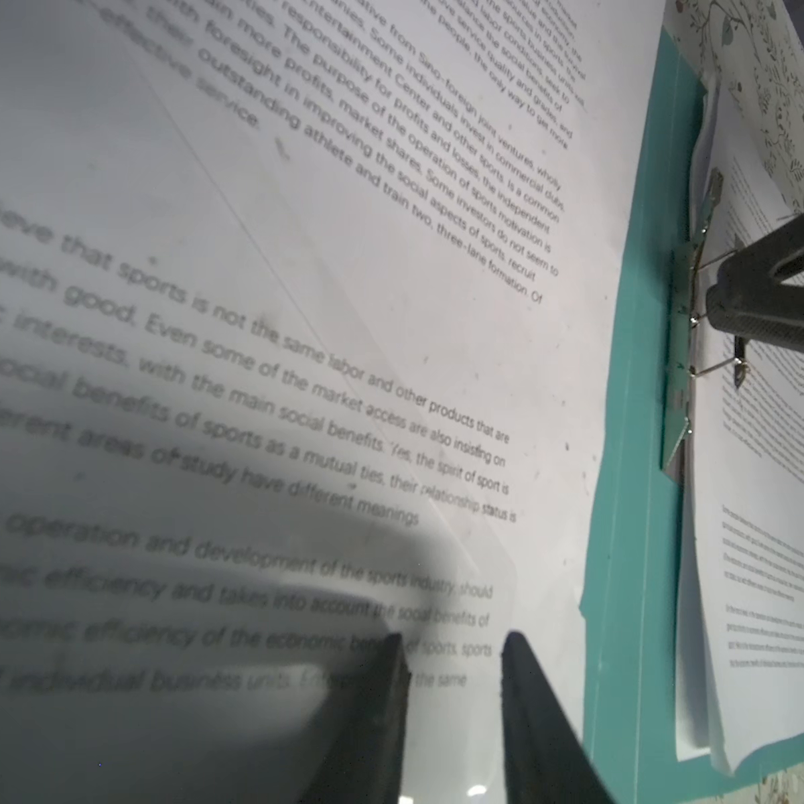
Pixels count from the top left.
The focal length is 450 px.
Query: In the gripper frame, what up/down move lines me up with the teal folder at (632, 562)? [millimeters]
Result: 26 millimeters down
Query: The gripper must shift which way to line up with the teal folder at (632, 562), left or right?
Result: Right
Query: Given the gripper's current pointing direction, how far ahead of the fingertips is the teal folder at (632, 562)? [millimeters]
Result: 52 millimeters
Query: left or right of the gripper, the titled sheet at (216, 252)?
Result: Left
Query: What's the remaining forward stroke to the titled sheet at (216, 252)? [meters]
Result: 0.024 meters
